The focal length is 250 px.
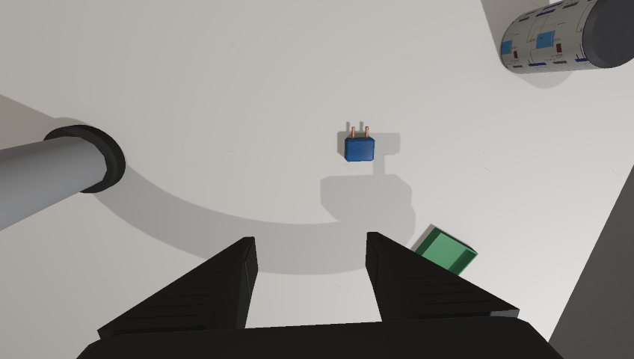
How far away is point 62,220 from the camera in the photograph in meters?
0.371

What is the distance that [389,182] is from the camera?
38.8 centimetres

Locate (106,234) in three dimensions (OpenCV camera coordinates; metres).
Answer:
(-0.320, 0.083, 0.384)

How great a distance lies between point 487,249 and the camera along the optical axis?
446 mm

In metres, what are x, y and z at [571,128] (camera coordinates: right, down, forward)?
(0.383, -0.077, 0.380)

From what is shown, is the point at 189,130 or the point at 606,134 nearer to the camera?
the point at 189,130

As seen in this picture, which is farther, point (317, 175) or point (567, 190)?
point (567, 190)

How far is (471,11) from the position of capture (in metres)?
0.317

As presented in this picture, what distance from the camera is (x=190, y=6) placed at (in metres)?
0.294

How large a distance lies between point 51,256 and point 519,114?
735 millimetres

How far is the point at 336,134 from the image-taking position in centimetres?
35.7

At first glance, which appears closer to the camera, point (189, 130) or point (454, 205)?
point (189, 130)

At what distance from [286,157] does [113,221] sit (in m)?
0.277

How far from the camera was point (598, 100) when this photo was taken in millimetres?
369

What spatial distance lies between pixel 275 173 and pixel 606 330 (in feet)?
7.885

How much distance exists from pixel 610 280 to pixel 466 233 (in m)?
1.775

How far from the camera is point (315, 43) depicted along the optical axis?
317 millimetres

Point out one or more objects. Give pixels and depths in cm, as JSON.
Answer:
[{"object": "can", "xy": [570, 37], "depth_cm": 24.7}, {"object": "plug", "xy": [359, 147], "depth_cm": 34.7}, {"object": "tray", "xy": [446, 251], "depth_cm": 43.8}]
